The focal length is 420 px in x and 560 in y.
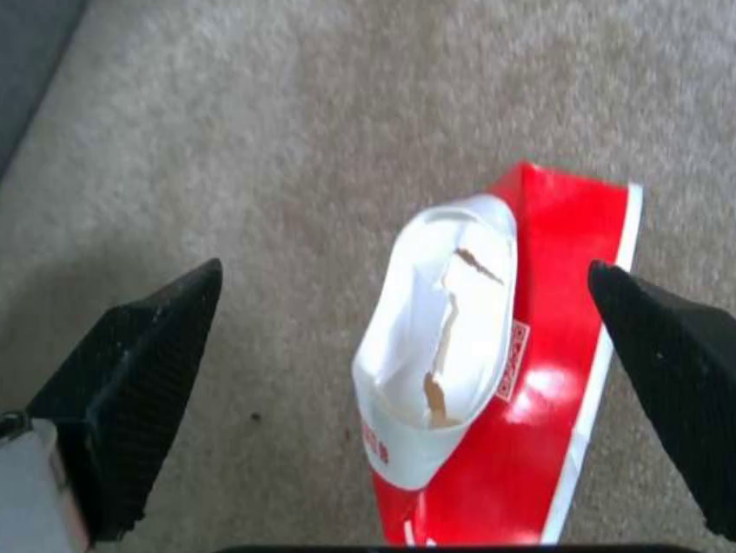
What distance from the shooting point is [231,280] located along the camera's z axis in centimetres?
26.4

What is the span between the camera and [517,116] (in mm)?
239

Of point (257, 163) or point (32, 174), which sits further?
point (32, 174)

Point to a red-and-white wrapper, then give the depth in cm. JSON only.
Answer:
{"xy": [559, 369], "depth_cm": 19.7}

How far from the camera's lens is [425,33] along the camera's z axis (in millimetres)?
267

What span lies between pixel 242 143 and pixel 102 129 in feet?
0.418

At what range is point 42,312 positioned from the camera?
29.9 cm

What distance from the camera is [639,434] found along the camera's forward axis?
191 millimetres

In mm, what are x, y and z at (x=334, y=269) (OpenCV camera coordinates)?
(-20, -3, 247)

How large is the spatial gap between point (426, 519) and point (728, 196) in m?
0.187

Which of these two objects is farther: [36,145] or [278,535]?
[36,145]

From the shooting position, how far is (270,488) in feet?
0.751

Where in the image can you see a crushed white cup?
[437, 336]

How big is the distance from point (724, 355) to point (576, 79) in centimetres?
19.0

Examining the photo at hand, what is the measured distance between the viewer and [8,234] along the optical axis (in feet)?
1.065

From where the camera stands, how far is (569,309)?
0.202 meters

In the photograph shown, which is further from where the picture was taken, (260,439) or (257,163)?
(257,163)

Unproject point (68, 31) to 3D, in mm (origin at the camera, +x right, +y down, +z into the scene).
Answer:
(-254, -156, 352)

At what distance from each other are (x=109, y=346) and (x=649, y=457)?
8.29 inches
